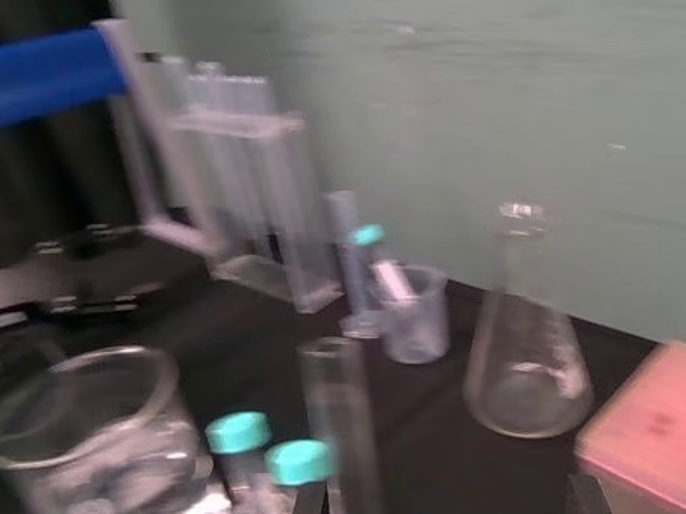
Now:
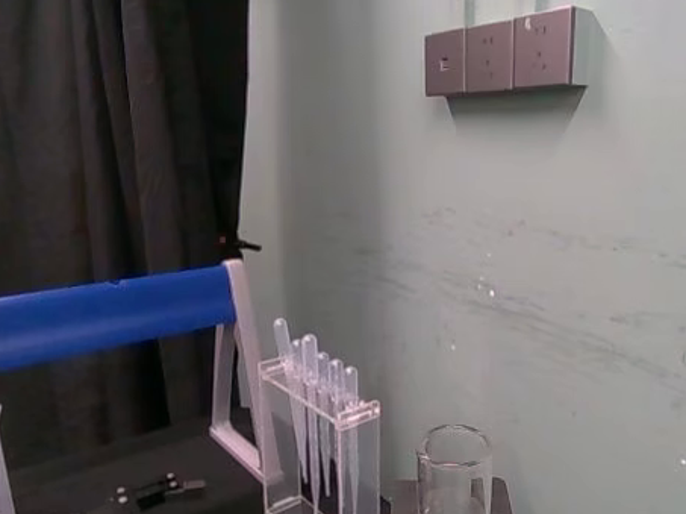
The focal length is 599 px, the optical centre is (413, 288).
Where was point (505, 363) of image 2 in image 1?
[431, 103]
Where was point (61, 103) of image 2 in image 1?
out of view
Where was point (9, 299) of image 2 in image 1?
out of view
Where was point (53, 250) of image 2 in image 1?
out of view
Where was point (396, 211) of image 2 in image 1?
out of view
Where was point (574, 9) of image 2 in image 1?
out of view
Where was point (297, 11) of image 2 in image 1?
out of view
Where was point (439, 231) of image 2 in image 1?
out of view
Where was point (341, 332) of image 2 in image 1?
hidden
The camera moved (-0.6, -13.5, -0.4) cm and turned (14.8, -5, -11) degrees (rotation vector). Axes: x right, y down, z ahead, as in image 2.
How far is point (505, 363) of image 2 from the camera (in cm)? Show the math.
Same point in image 1: (431, 103)
Lens distortion: small
With the camera's turn undone = (431, 103) rotated by (-14.8, 5, 11) degrees = (501, 273)
Parallax in y = 273 - 363 = -90 px
Pixels from centre = 273 - 288 = -15 px
Depth = (focal length × move down - pixels from centre × move ahead) / parallax = (599 × (-13.5) - (-15) × (-0.4)) / (-90) = (-8086.5 - 6) / (-90) = -8092.5 / (-90) = 89.9 cm
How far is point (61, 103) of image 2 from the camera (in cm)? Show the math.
Same point in image 1: out of view, so can't triangulate
Depth ≈ 104.4 cm
